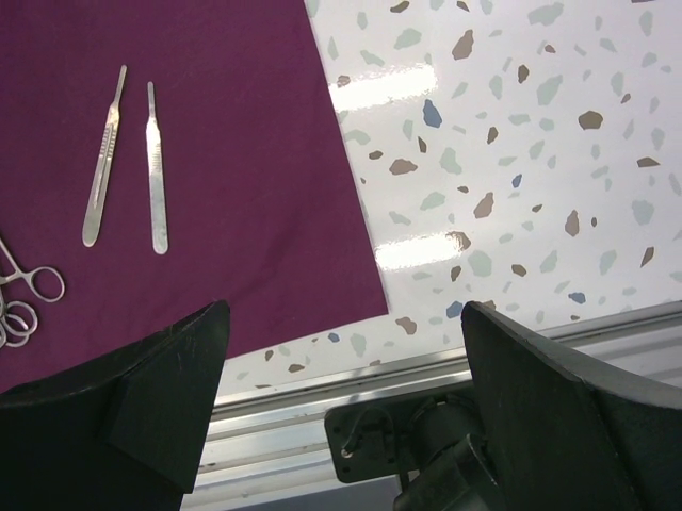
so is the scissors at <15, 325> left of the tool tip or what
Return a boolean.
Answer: True
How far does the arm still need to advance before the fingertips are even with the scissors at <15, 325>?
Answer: Estimated 91 millimeters.
